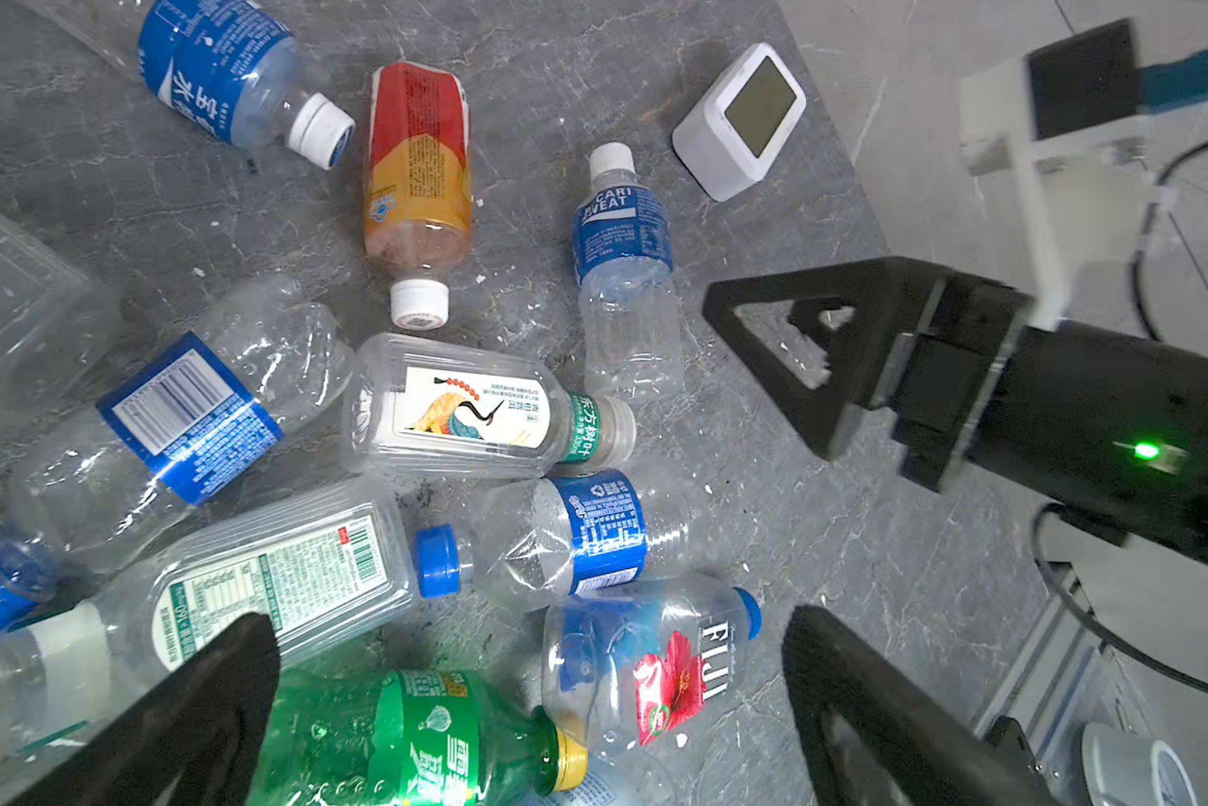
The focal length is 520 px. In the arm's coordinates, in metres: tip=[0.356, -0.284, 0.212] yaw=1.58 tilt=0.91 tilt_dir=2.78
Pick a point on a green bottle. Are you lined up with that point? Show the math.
Green bottle: pixel (402, 747)
Where the gripper would land if it went straight down: (384, 603)
Offset right in the image ≈ 0.012 m
Offset up in the image ≈ -0.047 m
Image right, in the arm's axes = (cos(yaw), sin(yaw)) = (cos(1.58), sin(1.58)) = (-0.009, 1.000)
Image up, in the arm's axes = (-sin(yaw), cos(yaw)) = (-1.000, -0.009)
Move = offset right * image right + offset up * image up = 0.012 * (-0.009, 1.000) + (-0.047) * (-1.000, -0.009) = (0.047, 0.012) m
Goal = tip + move = (0.356, -0.284) + (0.047, 0.012) = (0.403, -0.272) m
Length of the move = sqrt(0.047^2 + 0.012^2) = 0.049 m
Lined up (within 0.02 m)? 0.049 >= 0.02, so no
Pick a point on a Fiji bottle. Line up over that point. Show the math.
Fiji bottle: pixel (644, 665)
Where the gripper would land if it went straight down: (384, 603)
Offset right in the image ≈ 0.114 m
Offset up in the image ≈ -0.027 m
Image right, in the arm's axes = (cos(yaw), sin(yaw)) = (cos(1.58), sin(1.58)) = (-0.009, 1.000)
Image up, in the arm's axes = (-sin(yaw), cos(yaw)) = (-1.000, -0.009)
Move = offset right * image right + offset up * image up = 0.114 * (-0.009, 1.000) + (-0.027) * (-1.000, -0.009) = (0.026, 0.114) m
Goal = tip + move = (0.356, -0.284) + (0.026, 0.114) = (0.382, -0.170) m
Length of the move = sqrt(0.026^2 + 0.114^2) = 0.117 m
Already lined up (within 0.02 m)? 0.117 >= 0.02, so no
